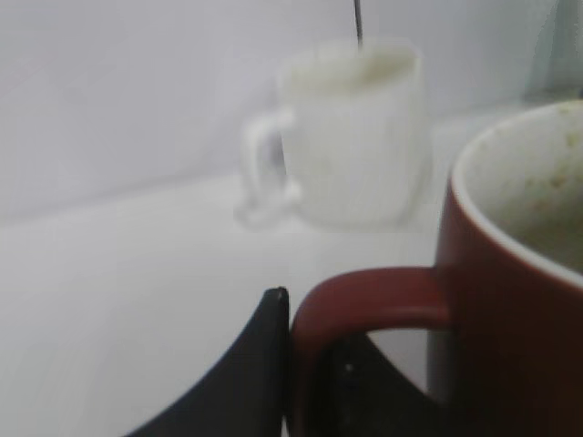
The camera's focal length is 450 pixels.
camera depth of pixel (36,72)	28 centimetres
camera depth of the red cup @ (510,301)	6 centimetres
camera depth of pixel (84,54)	28 centimetres
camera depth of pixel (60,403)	20 centimetres
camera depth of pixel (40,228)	32 centimetres
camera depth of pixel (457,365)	8 centimetres
